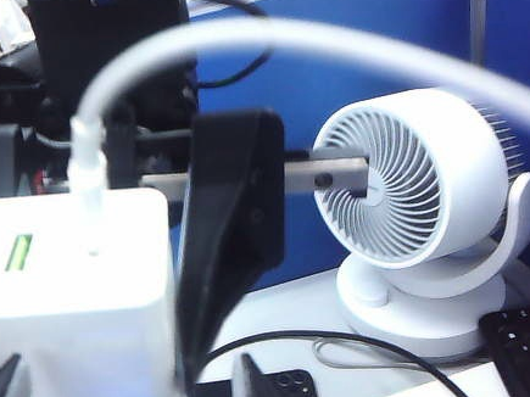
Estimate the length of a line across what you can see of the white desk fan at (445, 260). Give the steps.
Real size ≈ 30.5 cm
Opposite edges: (405, 92), (467, 353)
Size in pixels = √((467 − 405)² + (353 − 92)²) = 268 px
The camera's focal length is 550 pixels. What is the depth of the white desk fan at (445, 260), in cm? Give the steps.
Distance from the camera = focal length × real size ÷ size in pixels = 550 × 30.5 ÷ 268 = 62.6 cm
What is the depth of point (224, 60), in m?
0.701
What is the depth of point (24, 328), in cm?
10.2
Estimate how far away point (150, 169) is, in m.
0.196
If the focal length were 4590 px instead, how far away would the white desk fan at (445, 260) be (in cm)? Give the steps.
Distance from the camera = focal length × real size ÷ size in pixels = 4590 × 30.5 ÷ 268 = 522.4 cm
